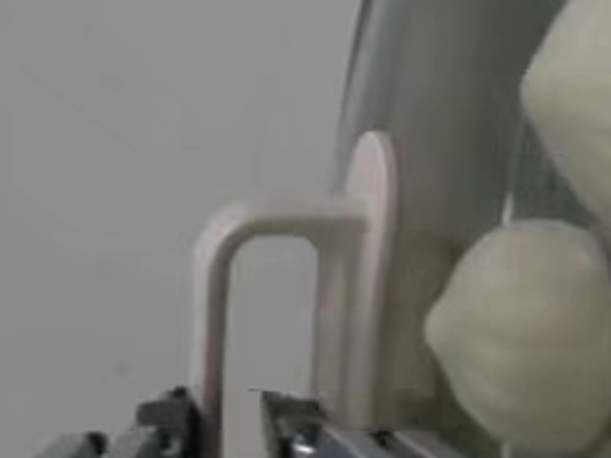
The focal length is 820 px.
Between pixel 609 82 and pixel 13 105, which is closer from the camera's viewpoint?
pixel 609 82

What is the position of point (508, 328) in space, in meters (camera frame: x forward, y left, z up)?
(0.279, -0.065, -0.032)

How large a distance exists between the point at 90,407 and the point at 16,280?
9.5 cm

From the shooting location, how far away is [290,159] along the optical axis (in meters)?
0.521

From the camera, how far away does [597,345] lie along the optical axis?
28.1 centimetres

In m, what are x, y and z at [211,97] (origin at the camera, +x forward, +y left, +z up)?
(0.511, 0.061, 0.083)

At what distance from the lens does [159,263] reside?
1.683ft

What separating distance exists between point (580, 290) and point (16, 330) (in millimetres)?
356

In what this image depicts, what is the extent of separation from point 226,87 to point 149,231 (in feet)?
0.338

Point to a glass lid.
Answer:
(471,55)

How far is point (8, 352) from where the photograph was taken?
503 mm

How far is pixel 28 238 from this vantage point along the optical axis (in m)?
0.499

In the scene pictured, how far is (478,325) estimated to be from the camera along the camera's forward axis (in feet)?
0.923

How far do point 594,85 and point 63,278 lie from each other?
361mm

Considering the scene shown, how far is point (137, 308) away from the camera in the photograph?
51.3cm

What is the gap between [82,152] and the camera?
0.500m
